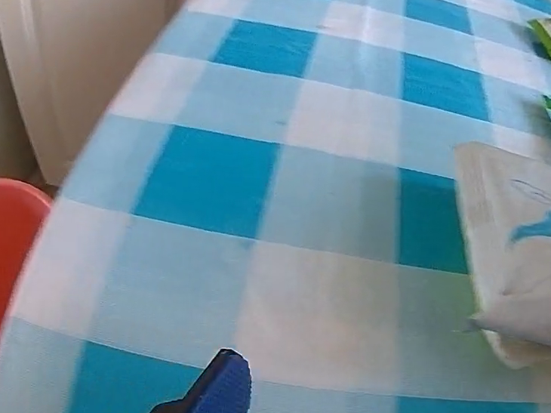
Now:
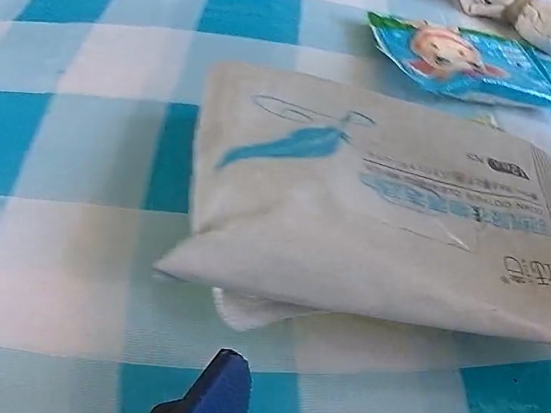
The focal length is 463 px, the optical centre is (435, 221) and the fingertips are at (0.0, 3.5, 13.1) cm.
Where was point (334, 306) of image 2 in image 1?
out of view
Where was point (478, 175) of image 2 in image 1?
out of view
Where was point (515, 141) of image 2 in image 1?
out of view
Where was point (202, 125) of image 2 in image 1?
[466, 200]
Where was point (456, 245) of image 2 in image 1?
out of view
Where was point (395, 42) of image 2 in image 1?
out of view
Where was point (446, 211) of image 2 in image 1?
out of view
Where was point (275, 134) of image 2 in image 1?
[538, 215]
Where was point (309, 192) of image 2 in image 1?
out of view
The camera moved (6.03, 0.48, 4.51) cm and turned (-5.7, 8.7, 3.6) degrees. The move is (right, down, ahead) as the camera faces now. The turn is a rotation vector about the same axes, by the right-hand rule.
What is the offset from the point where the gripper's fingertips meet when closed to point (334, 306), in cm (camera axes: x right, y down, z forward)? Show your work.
Match in image 1: out of view, so can't triangulate
Estimated depth ≈ 11.7 cm
Right of the camera = (x − centre x) × depth ÷ focal length = (334 − 435) × 11.7 ÷ 463 = -2.6 cm
Down from the camera = (y − centre y) × depth ÷ focal length = (306 − 221) × 11.7 ÷ 463 = 2.1 cm
From the fingertips = (right, down, depth) − fingertips = (-2.6, 2.1, 11.7) − (0.0, 3.5, 13.1) = (-2.6, -1.4, -1.4) cm
Is that point where the fingertips would close? maybe
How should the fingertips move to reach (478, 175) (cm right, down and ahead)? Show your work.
Match in image 1: out of view, so can't triangulate
Estimated depth ≈ 16.7 cm
Right of the camera = (x − centre x) × depth ÷ focal length = (478 − 435) × 16.7 ÷ 463 = 1.6 cm
Down from the camera = (y − centre y) × depth ÷ focal length = (175 − 221) × 16.7 ÷ 463 = -1.7 cm
From the fingertips = (right, down, depth) − fingertips = (1.6, -1.7, 16.7) − (0.0, 3.5, 13.1) = (1.6, -5.2, 3.6) cm
Is that point where the fingertips would close? no
